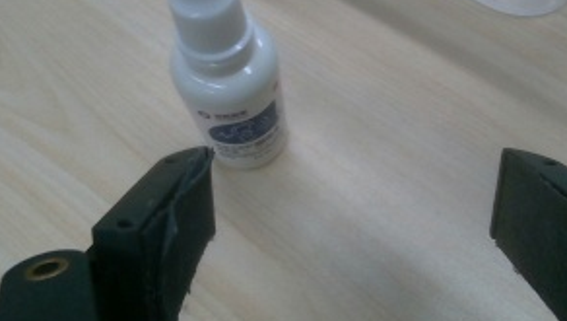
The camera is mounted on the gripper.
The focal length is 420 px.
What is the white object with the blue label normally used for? Holding and storing its contents
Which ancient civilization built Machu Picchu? The Inca
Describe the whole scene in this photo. A small white bottle with a dark blue patch on its label stands on a pale wood-grain surface. Dark gripper jaws reach in from the left and right edges, and part of a pale, rounded object shows at the top right corner.
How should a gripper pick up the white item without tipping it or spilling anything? Grip its sides gently and keep it upright
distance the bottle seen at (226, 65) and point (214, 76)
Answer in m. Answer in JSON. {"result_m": 0.005}
